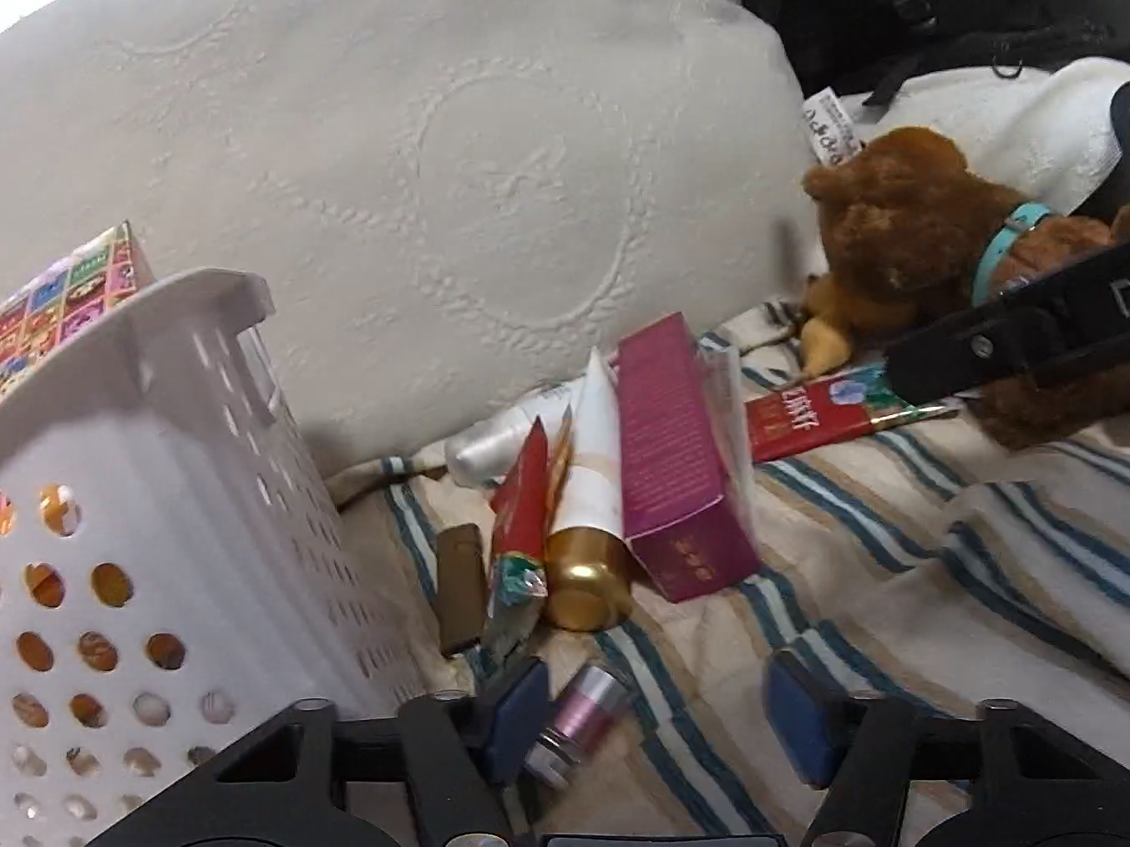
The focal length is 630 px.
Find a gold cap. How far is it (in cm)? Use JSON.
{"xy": [585, 559], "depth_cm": 22.5}
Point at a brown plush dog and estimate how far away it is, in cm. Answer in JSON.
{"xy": [910, 224], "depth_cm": 26.9}
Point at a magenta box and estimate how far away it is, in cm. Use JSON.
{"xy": [687, 518], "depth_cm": 21.7}
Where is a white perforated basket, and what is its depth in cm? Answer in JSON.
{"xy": [164, 585], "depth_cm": 7.3}
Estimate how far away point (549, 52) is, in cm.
31.5
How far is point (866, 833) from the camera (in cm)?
6.0
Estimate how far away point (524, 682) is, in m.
0.113
